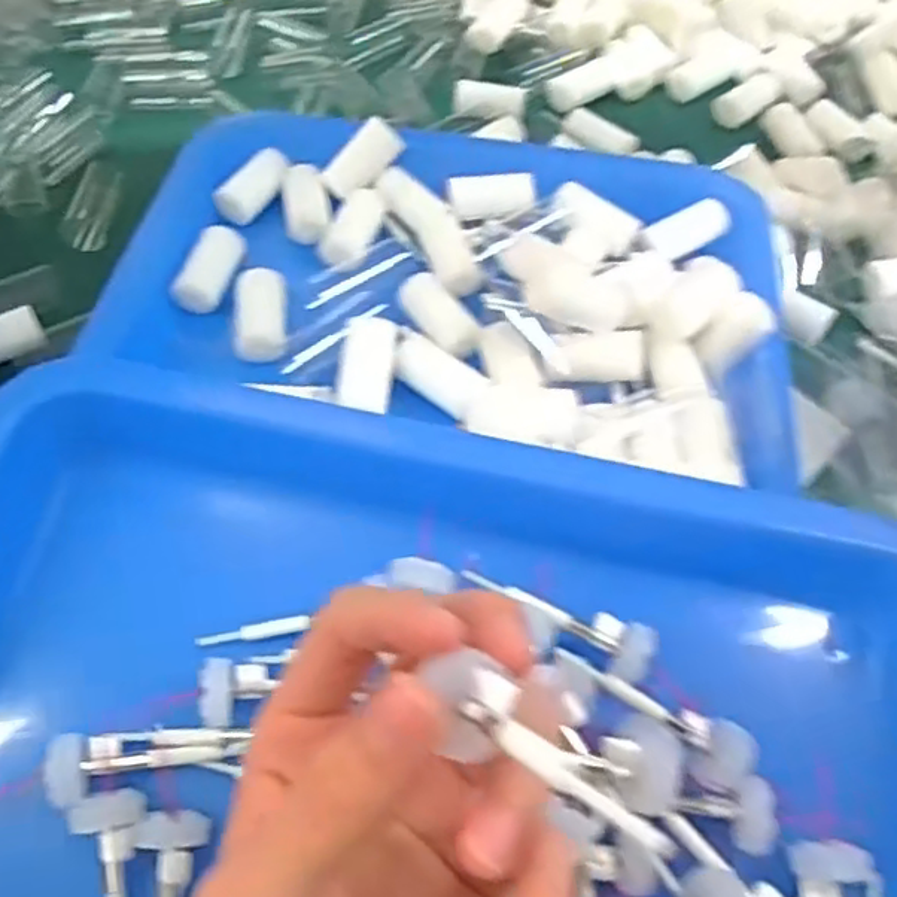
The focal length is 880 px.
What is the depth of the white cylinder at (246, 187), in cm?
43.6
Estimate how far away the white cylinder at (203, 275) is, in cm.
40.0
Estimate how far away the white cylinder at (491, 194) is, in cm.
43.0
